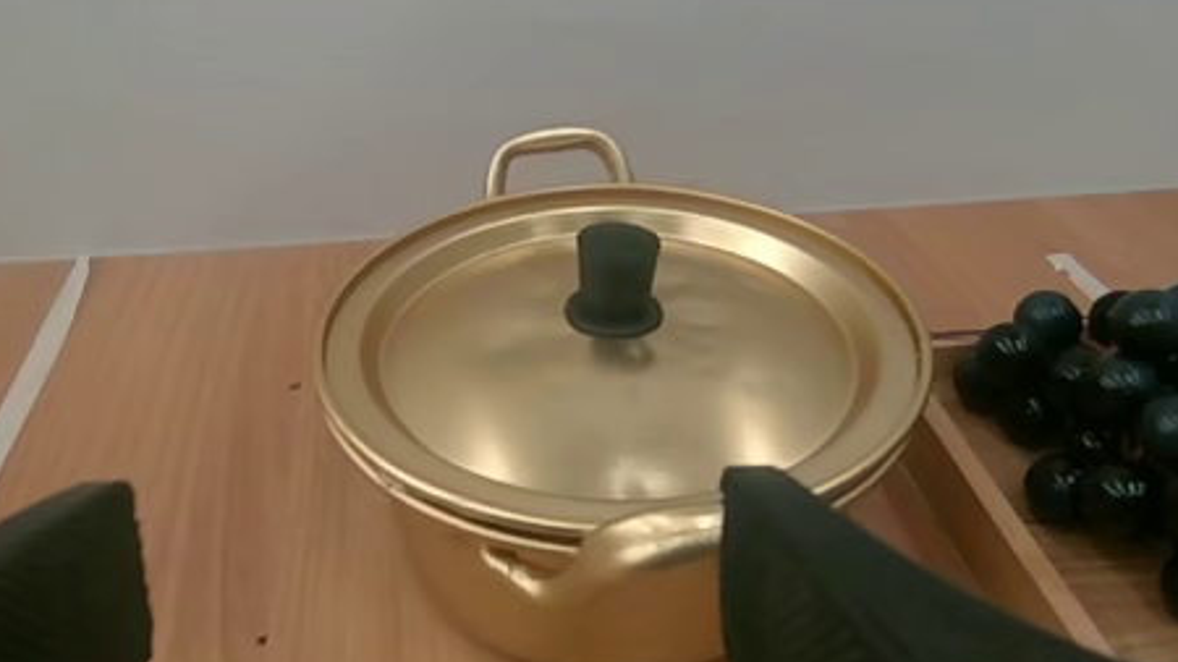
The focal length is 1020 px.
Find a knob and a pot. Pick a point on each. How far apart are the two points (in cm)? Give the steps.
Knob: at (611, 281), depth ~ 27.5 cm
Pot: at (585, 597), depth ~ 22.1 cm
Offset in the image plane ~ 7.0 cm
Depth offset = 27.5 - 22.1 = 5.4 cm
Distance = sqrt(offset in the image plane**2 + depth offset**2) = sqrt(7.0**2 + 5.4**2) = 8.8 cm
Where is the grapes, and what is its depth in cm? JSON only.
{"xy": [1174, 440], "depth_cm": 27.7}
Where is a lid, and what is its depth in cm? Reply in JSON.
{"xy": [611, 372], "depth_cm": 26.8}
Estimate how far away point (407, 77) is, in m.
0.459
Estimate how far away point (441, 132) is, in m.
0.474
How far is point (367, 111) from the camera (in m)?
0.465
